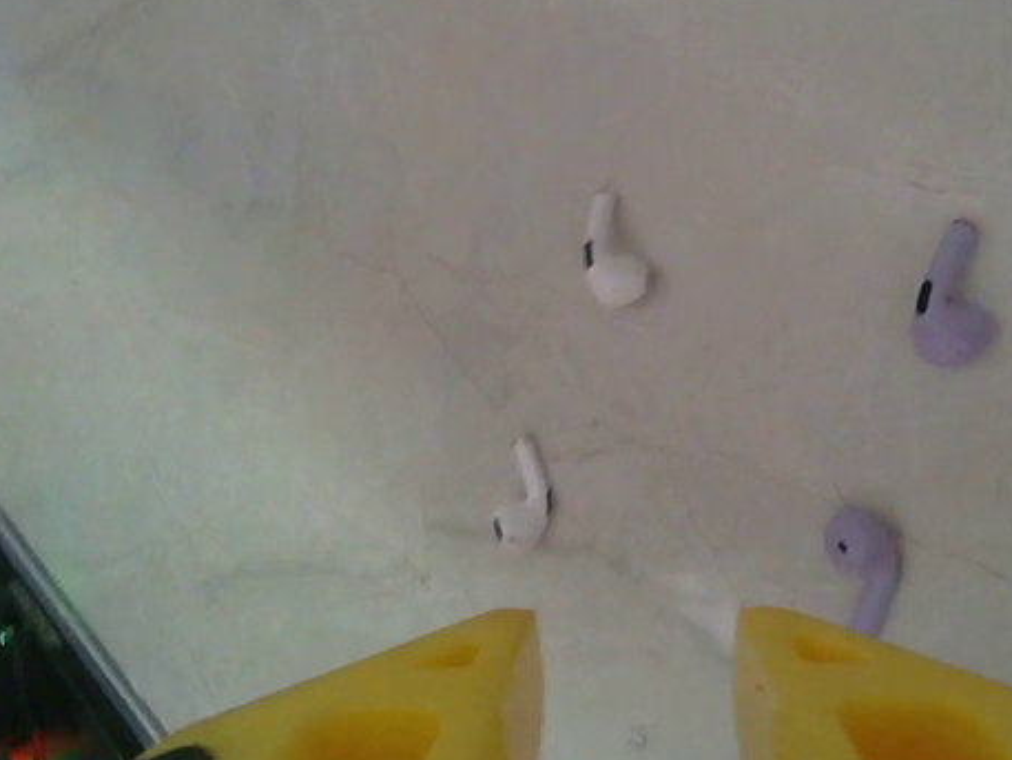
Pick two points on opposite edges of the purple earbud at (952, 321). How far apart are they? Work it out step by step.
Actual span ≈ 2.6 cm
Opposite edges: (938, 248), (961, 363)
Apparent span = √((961 − 938)² + (363 − 248)²) = 117 px
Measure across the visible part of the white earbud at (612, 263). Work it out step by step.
Actual span ≈ 2.7 cm
Opposite edges: (589, 215), (631, 303)
Apparent span = √((631 − 589)² + (303 − 215)²) = 98 px
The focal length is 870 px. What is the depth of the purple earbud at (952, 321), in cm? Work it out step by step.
Depth = focal length × actual span ÷ apparent span = 870 × 2.6 ÷ 117 = 19.3 cm
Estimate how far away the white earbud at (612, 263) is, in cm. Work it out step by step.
Depth = focal length × actual span ÷ apparent span = 870 × 2.7 ÷ 98 = 24.0 cm
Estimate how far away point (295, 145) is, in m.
0.318
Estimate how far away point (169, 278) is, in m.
0.360
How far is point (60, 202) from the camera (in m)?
0.405
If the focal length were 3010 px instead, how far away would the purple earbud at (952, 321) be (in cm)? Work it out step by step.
Depth = focal length × actual span ÷ apparent span = 3010 × 2.6 ÷ 117 = 66.9 cm
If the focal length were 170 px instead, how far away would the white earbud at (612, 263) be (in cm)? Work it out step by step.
Depth = focal length × actual span ÷ apparent span = 170 × 2.7 ÷ 98 = 4.7 cm
